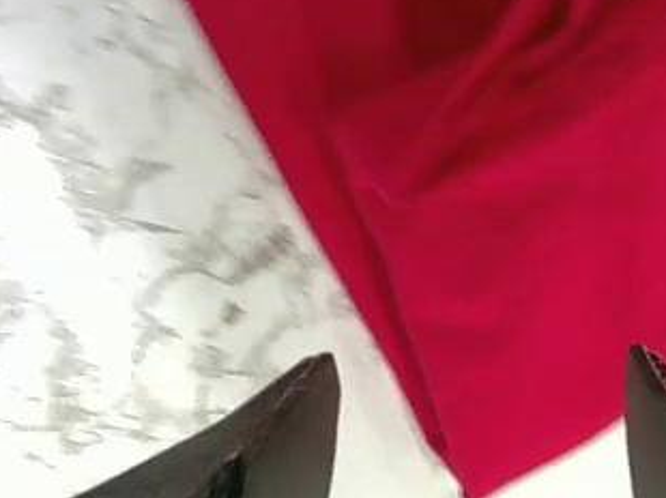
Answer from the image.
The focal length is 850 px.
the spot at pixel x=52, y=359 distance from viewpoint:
27.6 cm
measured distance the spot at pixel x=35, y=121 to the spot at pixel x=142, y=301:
6.1 cm
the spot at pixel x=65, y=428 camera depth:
28.2 cm
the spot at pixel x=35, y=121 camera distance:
25.5 cm
